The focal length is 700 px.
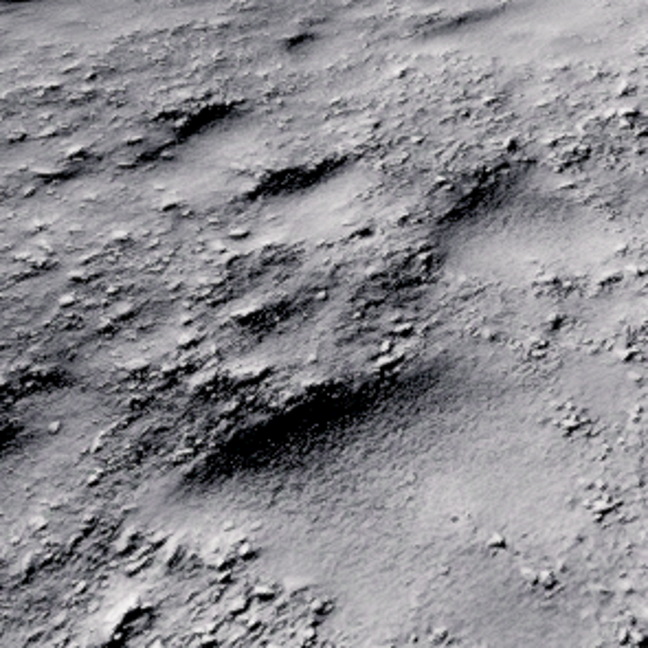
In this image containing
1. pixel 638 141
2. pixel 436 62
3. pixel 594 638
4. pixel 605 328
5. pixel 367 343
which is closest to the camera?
pixel 594 638

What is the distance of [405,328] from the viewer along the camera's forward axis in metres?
3.23

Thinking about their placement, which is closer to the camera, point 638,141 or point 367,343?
point 367,343

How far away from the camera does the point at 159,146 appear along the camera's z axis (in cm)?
478

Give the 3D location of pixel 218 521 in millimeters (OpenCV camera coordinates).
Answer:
(-376, 735, 2695)

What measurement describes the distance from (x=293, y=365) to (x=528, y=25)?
12.2ft

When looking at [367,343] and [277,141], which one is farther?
[277,141]

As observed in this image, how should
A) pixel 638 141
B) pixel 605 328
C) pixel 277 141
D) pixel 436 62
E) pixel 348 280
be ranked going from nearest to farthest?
pixel 605 328 → pixel 348 280 → pixel 638 141 → pixel 277 141 → pixel 436 62

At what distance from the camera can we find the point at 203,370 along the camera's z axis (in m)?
3.31

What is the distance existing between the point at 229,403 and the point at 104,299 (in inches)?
41.1

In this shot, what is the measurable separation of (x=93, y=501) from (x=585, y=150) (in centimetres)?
318

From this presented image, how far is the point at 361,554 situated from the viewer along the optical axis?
2461 millimetres

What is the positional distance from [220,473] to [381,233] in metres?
1.60

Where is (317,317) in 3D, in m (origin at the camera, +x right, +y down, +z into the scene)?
(-0.01, -0.03, 3.41)

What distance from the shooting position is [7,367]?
3.46 meters

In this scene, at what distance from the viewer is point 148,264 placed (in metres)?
3.91

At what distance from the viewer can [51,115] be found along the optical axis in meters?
5.19

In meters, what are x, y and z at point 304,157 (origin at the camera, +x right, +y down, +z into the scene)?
(-0.10, -1.07, 4.55)

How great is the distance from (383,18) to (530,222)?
325 centimetres

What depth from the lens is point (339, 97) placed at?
200 inches

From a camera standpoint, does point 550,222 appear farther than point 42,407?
Yes

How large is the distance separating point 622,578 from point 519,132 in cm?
290

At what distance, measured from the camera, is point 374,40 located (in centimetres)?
570
